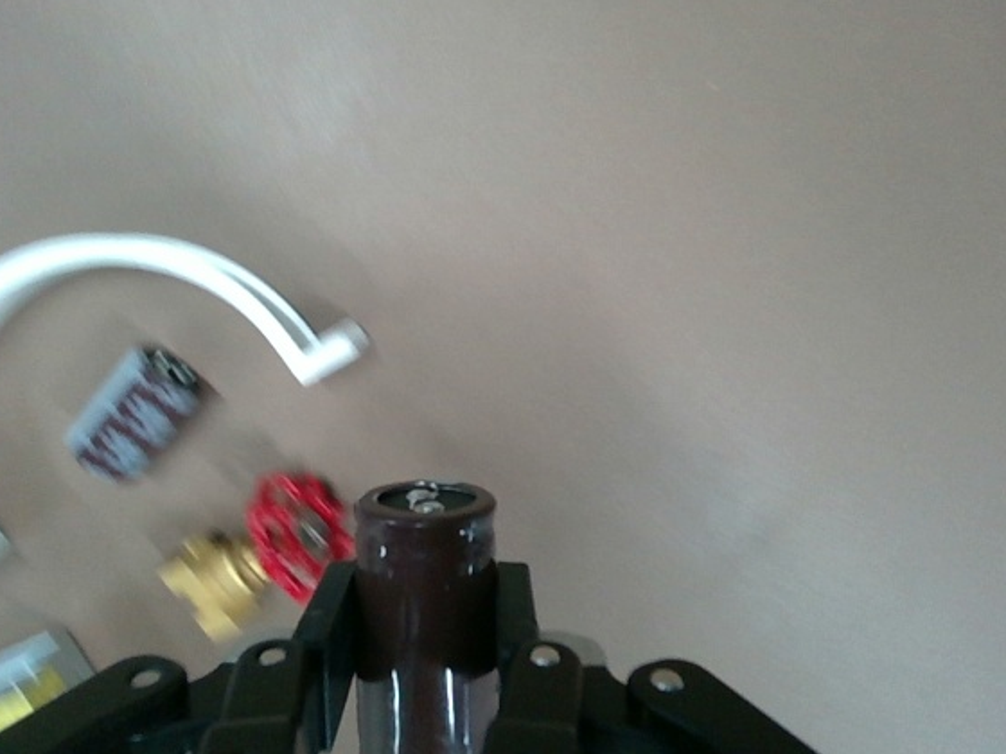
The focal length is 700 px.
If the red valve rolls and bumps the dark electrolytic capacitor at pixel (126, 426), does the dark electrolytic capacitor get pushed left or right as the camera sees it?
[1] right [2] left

2

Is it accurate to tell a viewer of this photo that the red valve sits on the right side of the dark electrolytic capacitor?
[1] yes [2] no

1

